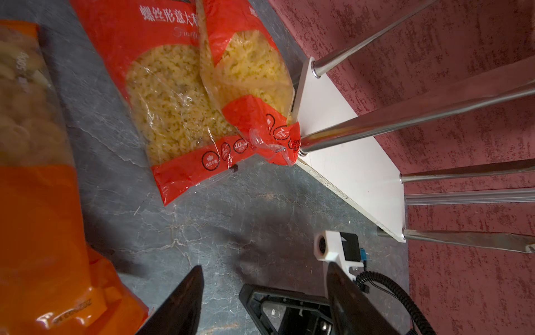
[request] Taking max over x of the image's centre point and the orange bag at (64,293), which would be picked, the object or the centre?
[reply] the centre
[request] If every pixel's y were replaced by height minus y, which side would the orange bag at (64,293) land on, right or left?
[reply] left
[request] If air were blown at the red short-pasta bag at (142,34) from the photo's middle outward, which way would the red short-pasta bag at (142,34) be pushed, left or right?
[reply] left
